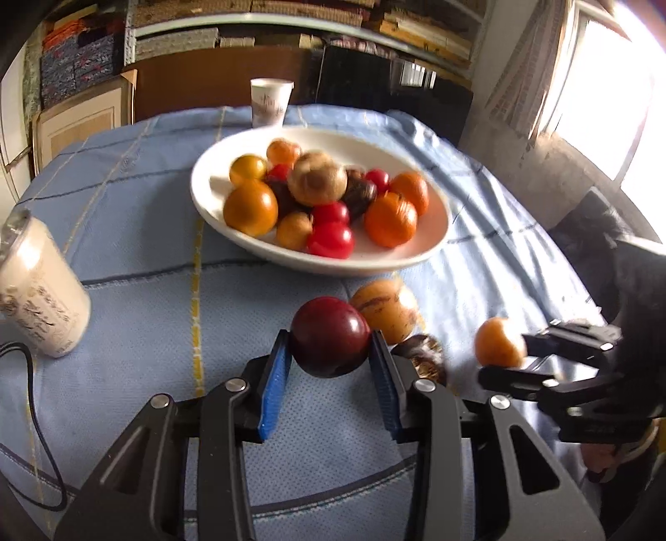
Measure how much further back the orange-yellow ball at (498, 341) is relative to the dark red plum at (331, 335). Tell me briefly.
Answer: Something like 2.2 centimeters.
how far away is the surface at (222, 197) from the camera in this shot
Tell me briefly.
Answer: About 21.2 centimeters.
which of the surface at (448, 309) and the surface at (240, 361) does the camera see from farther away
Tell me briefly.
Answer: The surface at (448, 309) is more distant.
